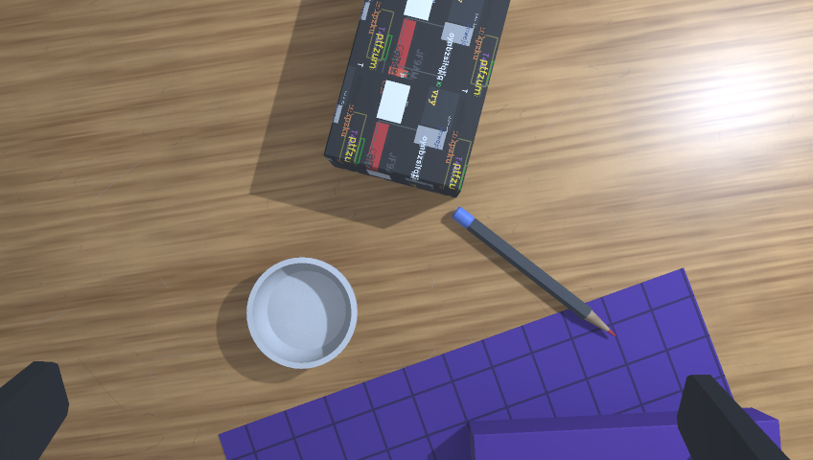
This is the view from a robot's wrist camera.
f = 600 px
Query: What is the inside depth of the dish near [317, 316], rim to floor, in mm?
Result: 14
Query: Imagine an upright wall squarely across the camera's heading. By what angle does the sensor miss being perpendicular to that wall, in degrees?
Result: 3
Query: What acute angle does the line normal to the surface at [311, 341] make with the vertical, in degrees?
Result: 0
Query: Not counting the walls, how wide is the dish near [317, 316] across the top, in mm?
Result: 56
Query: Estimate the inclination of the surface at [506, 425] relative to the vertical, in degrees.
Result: 0
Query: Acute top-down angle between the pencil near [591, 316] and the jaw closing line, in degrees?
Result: 37
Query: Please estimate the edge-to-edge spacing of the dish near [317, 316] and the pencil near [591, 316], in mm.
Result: 70
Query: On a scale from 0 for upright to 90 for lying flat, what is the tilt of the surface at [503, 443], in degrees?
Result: 90
